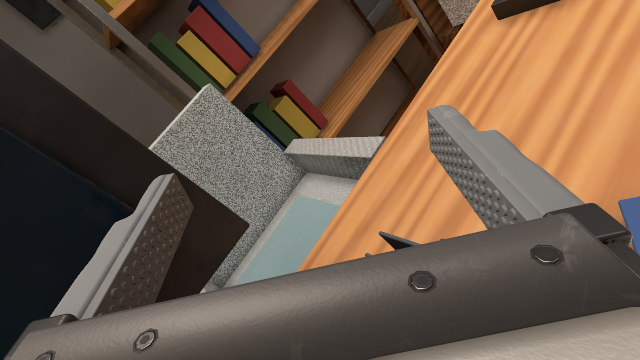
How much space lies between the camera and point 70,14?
120.9cm

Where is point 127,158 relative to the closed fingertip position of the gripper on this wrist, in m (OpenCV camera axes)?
(-0.129, -0.007, 0.091)

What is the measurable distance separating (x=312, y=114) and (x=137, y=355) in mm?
1458

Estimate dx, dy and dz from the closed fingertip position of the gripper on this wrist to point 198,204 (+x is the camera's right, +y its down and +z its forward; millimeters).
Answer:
(-88, 28, 119)

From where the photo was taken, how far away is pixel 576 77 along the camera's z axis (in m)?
0.382

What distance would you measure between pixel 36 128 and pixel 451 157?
245 mm

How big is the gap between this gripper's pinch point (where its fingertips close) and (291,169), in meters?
0.951

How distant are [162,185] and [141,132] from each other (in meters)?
2.871

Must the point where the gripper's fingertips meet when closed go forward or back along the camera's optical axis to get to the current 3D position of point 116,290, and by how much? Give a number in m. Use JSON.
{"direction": "back", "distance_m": 0.053}

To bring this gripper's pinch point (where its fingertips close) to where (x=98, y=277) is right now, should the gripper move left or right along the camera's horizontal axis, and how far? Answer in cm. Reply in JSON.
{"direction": "left", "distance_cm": 5.7}

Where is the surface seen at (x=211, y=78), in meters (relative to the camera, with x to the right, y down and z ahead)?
(-0.406, -0.380, 1.286)

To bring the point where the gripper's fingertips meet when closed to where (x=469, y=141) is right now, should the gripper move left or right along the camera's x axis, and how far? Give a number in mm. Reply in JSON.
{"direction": "right", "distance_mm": 57}

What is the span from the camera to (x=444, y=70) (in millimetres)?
584

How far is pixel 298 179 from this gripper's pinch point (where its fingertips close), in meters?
0.965

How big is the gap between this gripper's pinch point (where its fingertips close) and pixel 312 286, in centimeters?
9.4

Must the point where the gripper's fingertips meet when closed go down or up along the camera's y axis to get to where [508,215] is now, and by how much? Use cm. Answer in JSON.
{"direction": "down", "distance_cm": 1.8}

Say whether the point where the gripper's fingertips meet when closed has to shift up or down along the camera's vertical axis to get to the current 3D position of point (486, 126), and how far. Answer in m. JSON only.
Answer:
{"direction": "up", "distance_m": 0.058}

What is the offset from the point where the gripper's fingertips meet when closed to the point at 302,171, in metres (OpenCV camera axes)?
(-0.050, -0.019, 0.968)

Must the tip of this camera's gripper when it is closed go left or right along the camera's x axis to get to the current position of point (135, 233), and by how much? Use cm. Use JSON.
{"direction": "left", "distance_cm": 5.6}

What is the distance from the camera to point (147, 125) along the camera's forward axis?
2683 millimetres
